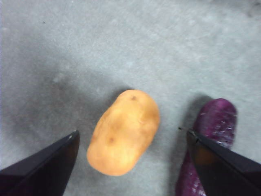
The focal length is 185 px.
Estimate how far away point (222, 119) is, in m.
0.193
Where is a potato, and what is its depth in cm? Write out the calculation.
Position in the image: (124, 132)
Edges: (97, 170), (150, 96)
Size in pixels = √((150 − 97)² + (170 − 96)²) = 91 px
Physical size ≈ 9.3 cm
Depth = focal length × physical size ÷ size in pixels = 185 × 9.3 ÷ 91 = 18.9 cm
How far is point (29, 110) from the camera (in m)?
0.241
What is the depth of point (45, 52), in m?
0.261
